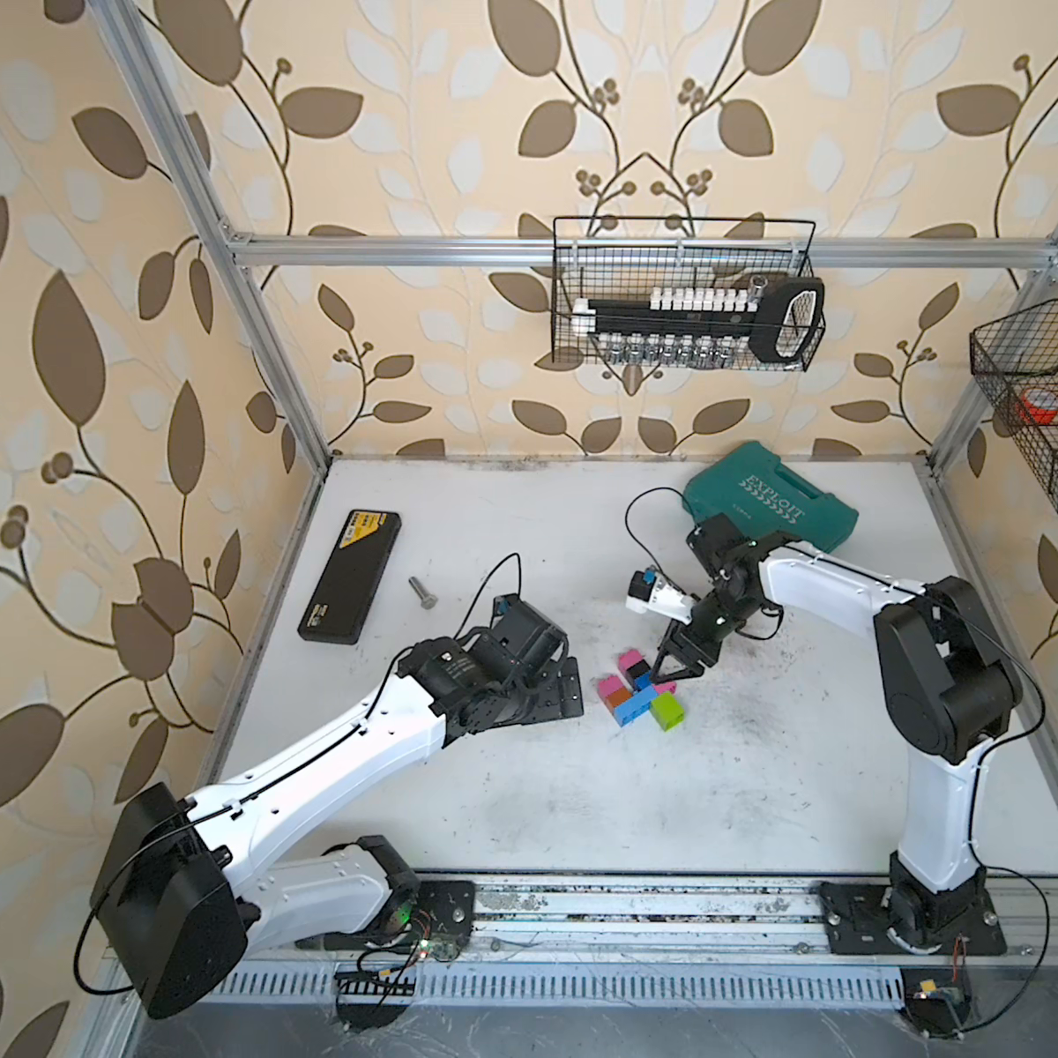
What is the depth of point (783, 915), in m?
0.76
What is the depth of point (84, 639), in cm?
70.5
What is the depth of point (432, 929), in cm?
74.1
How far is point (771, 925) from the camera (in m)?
0.76
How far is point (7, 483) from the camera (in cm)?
61.4
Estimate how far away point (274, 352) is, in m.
1.06
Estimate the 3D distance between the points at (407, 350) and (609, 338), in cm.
39.1
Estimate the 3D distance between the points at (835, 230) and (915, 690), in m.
0.69
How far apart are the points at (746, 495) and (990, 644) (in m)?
0.59
